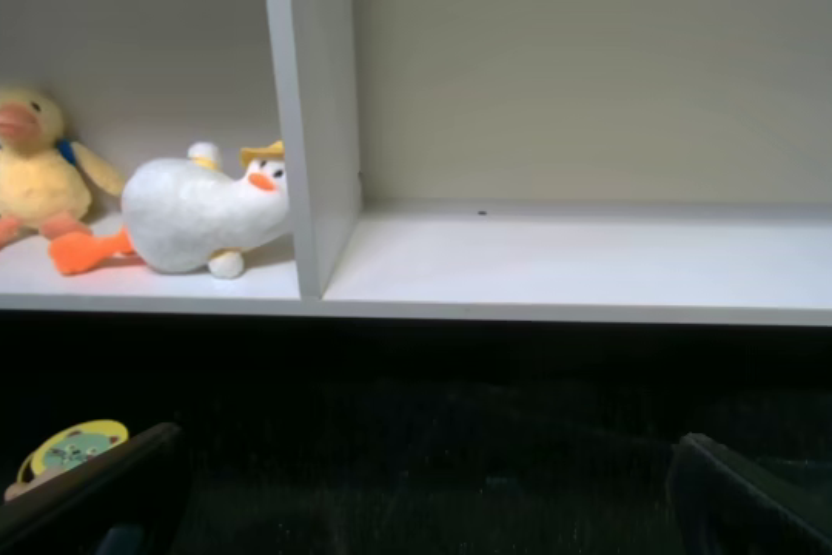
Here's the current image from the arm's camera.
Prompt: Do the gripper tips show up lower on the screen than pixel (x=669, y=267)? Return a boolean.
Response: True

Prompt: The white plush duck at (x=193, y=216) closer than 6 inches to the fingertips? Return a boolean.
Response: False

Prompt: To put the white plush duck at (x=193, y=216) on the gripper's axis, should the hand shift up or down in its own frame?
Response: Down

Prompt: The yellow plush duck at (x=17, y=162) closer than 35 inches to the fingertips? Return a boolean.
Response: True

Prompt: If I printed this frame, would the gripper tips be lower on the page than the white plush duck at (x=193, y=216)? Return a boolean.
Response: True

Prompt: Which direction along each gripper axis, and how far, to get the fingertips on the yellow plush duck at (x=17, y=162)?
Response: Left 12.5 inches, down 1.0 inches, forward 11.7 inches

